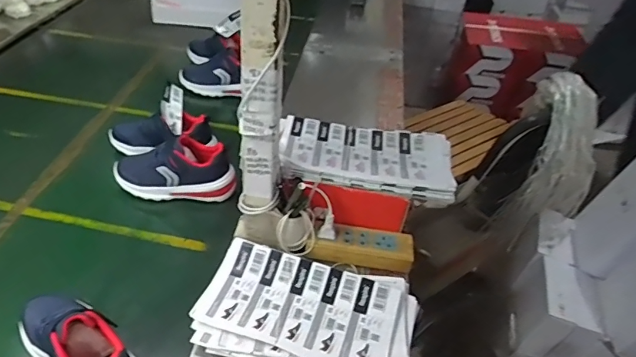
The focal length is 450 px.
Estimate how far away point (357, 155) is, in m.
0.668
